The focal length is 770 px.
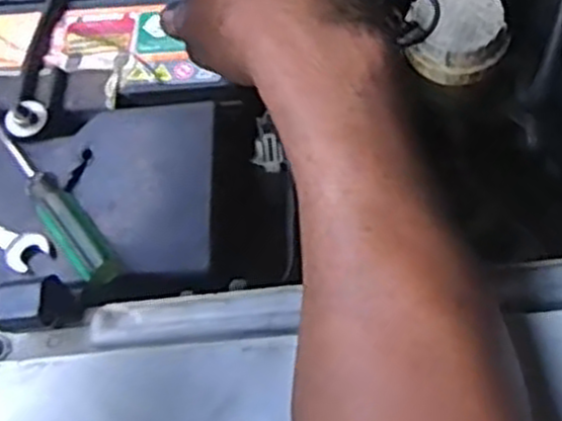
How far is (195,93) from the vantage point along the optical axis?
0.511 m

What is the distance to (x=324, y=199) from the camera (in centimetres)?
29.8

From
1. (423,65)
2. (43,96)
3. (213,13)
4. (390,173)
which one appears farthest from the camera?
(423,65)

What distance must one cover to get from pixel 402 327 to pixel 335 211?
0.051 m

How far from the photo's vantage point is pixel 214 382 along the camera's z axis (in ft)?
1.181

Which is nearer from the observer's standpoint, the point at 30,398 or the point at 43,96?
the point at 30,398

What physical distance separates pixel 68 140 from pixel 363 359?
0.960 ft

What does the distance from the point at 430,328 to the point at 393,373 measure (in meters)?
0.021

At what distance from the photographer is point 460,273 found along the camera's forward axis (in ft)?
0.961

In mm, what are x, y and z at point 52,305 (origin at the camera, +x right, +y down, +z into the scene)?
(-113, 47, 405)

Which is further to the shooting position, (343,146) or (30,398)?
(30,398)

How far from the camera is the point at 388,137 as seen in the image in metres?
0.300

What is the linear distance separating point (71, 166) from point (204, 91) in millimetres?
94

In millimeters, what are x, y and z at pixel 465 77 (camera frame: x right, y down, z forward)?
(142, -102, 579)

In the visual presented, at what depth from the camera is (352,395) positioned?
0.918 ft

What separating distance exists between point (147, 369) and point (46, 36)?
27.2 centimetres

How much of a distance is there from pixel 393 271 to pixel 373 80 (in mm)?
78

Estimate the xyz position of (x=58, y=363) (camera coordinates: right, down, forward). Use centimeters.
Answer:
(-10.3, 7.2, 38.0)

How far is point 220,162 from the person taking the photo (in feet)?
1.579

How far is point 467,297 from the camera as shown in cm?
28.9

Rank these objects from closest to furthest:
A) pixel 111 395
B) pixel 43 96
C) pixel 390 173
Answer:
pixel 390 173, pixel 111 395, pixel 43 96

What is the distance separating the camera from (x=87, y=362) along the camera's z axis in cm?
37.8
